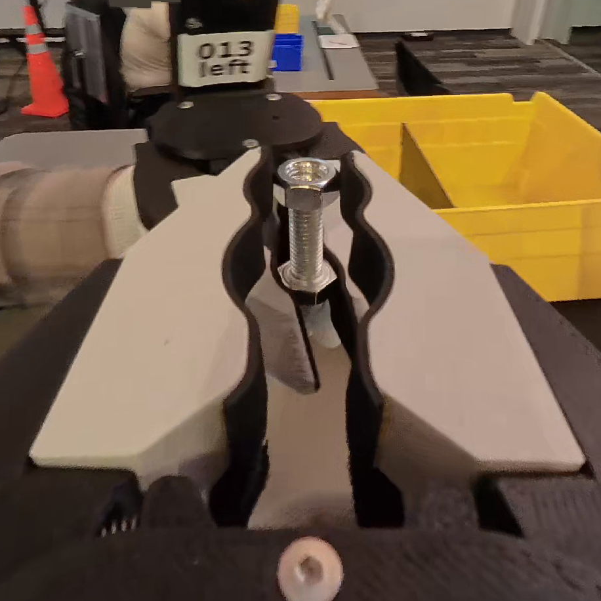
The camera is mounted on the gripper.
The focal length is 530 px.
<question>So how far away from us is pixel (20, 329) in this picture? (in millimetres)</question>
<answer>413 millimetres</answer>
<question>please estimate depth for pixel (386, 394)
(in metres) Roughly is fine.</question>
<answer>0.07 metres</answer>
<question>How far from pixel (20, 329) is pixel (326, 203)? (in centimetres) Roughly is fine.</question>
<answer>32 centimetres</answer>
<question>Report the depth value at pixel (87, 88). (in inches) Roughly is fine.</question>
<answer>73 inches</answer>
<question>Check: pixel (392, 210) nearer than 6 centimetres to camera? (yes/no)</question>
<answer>no</answer>
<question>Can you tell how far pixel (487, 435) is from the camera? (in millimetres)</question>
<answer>70 millimetres</answer>
